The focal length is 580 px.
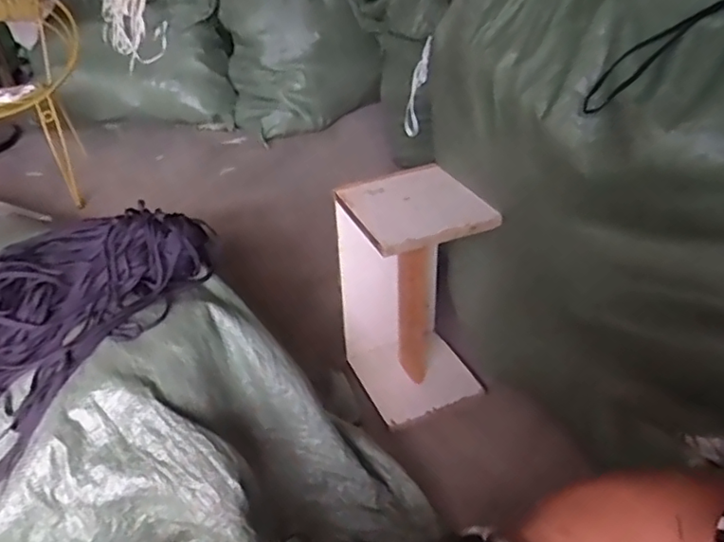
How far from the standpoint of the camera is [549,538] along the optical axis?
0.299 metres

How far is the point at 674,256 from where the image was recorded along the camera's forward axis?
0.708 metres

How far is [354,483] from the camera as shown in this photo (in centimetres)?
93.7

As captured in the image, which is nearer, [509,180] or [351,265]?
[509,180]

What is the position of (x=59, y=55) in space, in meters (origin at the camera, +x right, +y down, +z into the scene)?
(-1.067, -0.760, 2.060)

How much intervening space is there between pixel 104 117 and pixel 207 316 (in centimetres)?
195.6

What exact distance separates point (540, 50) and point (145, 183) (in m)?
1.681

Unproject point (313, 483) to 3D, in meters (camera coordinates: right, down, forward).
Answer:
(-0.076, 0.332, 0.913)

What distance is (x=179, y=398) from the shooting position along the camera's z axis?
774mm

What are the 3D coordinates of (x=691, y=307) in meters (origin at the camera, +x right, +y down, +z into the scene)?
(0.411, 0.046, 0.729)

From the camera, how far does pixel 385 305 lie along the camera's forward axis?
3.824ft

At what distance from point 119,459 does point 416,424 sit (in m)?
0.542

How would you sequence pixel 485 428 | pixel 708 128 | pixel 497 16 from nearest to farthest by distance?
pixel 708 128 < pixel 497 16 < pixel 485 428

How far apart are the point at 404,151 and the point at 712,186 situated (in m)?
1.071

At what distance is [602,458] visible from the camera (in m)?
0.943

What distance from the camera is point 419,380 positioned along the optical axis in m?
1.170

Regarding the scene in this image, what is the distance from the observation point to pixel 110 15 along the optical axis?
235.3 centimetres

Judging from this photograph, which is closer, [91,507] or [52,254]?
[91,507]

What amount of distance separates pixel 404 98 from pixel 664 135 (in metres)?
1.027

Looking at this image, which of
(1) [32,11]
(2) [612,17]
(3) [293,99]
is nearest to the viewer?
(2) [612,17]

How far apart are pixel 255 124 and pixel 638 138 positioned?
1.985 m

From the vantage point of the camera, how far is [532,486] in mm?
984

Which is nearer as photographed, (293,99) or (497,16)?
(497,16)
